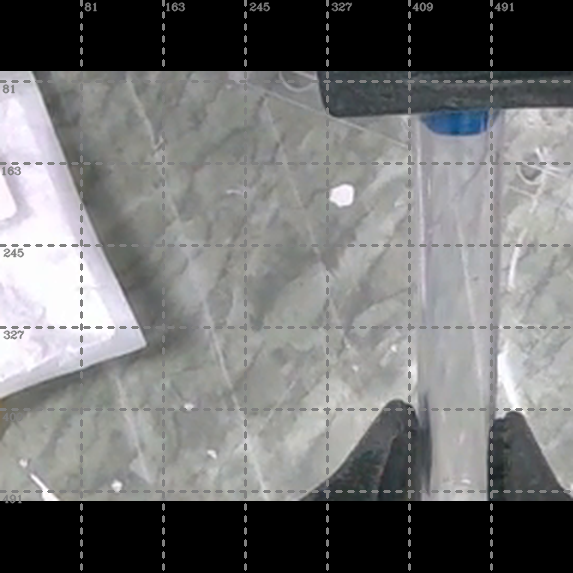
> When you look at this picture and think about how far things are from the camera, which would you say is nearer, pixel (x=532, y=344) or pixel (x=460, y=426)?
pixel (x=460, y=426)
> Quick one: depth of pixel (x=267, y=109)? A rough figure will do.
0.28 m
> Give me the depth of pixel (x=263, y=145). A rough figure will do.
0.28 m
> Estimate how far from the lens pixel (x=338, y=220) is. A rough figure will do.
0.28 m
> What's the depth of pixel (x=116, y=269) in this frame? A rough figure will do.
0.27 m
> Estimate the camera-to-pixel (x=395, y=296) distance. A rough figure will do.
0.27 m
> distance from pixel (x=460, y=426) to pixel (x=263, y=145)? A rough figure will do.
0.15 m
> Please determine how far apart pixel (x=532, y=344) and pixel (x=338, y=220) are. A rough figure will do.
0.07 m
